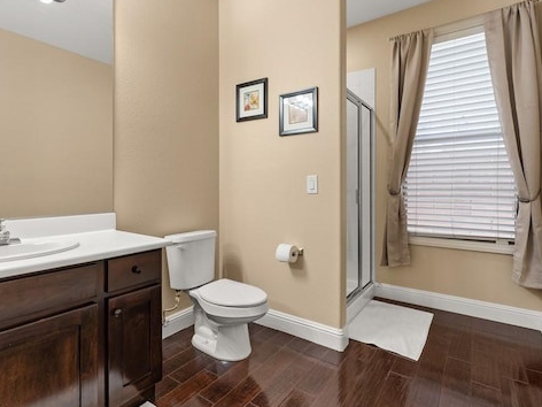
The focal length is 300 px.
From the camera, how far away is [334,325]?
6.95 feet

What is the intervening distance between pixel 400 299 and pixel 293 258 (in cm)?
139

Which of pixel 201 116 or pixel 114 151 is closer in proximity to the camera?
pixel 114 151

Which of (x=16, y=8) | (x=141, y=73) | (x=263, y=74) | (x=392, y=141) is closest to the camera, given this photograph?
(x=16, y=8)

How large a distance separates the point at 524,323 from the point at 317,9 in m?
2.85

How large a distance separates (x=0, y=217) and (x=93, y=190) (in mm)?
450

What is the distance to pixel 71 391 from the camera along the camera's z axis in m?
1.20

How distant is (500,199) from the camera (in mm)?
2508

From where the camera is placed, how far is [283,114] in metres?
2.27

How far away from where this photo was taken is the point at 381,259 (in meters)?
2.98

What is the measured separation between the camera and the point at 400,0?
2666 mm

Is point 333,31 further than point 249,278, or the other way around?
point 249,278

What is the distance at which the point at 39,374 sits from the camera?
112cm

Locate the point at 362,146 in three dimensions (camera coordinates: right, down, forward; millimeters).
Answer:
(865, -548, 2870)

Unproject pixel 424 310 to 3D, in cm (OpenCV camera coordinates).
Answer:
(135, 94, 273)

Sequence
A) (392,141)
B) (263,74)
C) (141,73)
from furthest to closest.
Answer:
(392,141) > (263,74) > (141,73)

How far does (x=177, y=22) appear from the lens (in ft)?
7.28

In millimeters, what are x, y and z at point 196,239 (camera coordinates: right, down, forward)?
(-530, 253, 2133)

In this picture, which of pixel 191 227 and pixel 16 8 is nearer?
pixel 16 8

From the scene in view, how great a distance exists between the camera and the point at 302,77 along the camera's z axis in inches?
85.3

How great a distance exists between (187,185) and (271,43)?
1.29 metres

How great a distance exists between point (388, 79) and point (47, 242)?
3.01 metres

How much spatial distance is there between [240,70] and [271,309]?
1.97 metres
